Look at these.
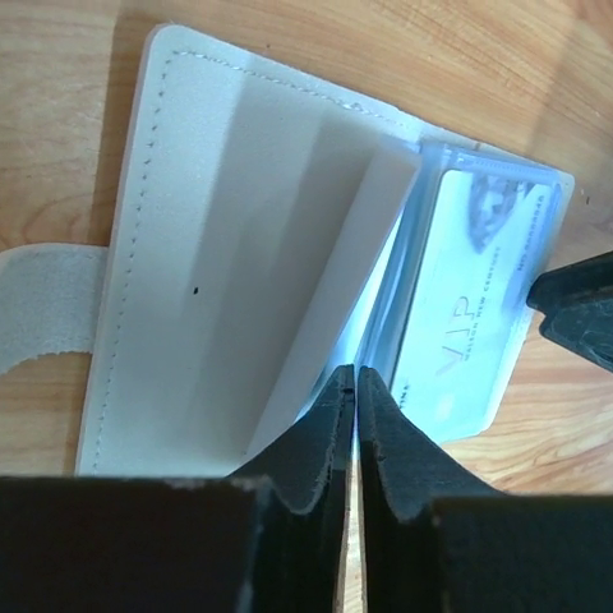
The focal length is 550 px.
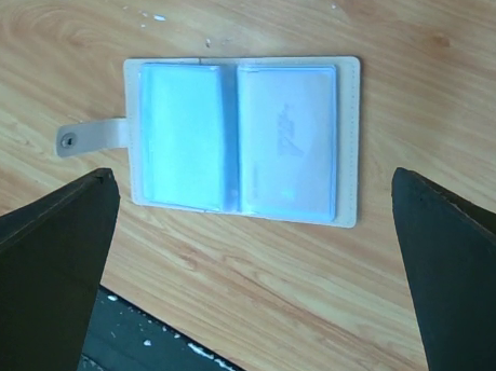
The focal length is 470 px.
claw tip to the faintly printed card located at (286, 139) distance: 14 cm
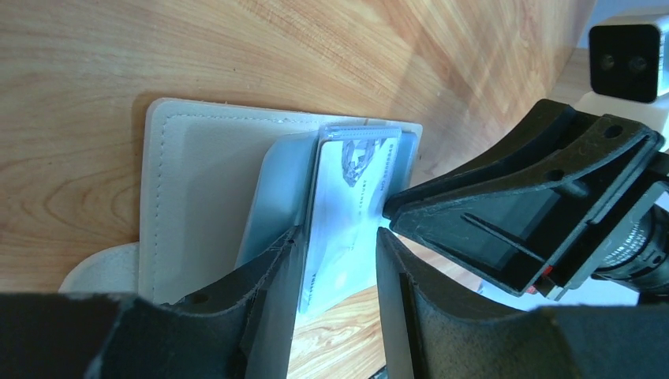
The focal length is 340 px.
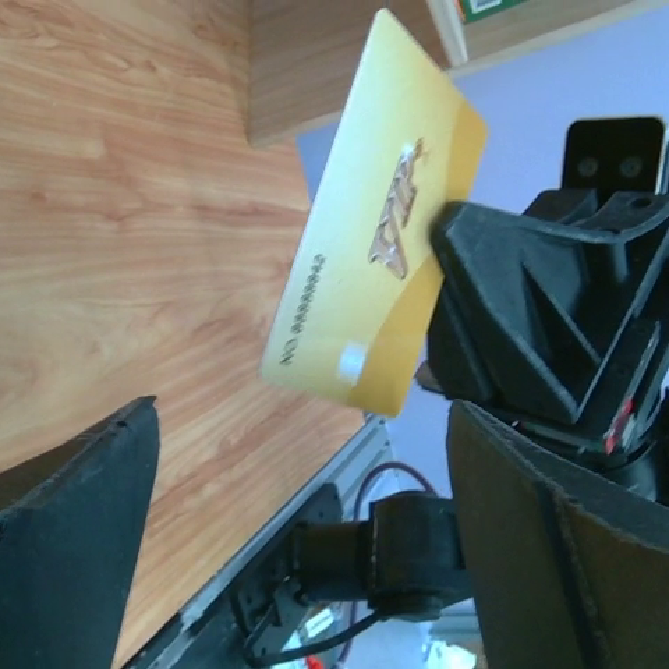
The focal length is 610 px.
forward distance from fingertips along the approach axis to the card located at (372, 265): 2 cm
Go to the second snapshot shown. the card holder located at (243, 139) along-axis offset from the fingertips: 10 cm
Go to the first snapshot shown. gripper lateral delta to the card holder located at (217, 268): 3 cm left
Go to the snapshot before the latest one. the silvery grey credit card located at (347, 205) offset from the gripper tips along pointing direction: 2 cm
